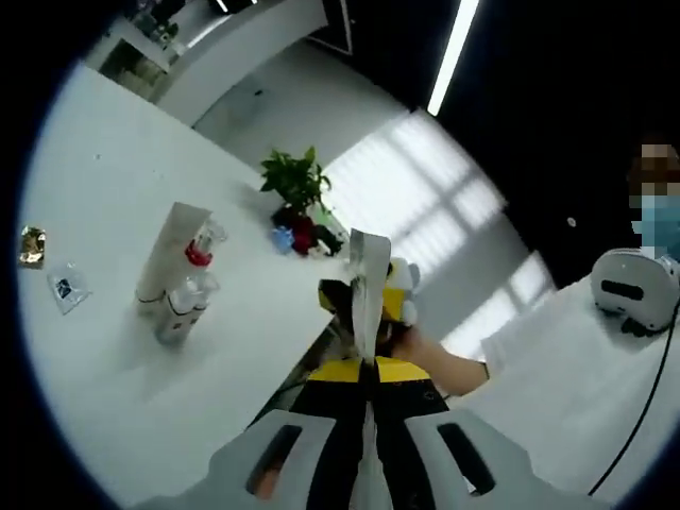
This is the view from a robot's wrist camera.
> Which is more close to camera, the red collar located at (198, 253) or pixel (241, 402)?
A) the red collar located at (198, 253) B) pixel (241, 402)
A
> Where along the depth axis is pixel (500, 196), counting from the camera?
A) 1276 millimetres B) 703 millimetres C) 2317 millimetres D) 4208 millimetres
C
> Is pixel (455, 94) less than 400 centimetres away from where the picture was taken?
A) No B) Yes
B
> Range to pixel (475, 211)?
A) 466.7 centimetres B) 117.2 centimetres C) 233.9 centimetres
C
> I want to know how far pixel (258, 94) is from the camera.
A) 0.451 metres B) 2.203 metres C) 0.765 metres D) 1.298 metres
B
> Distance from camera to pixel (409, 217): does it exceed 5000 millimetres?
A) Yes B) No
B
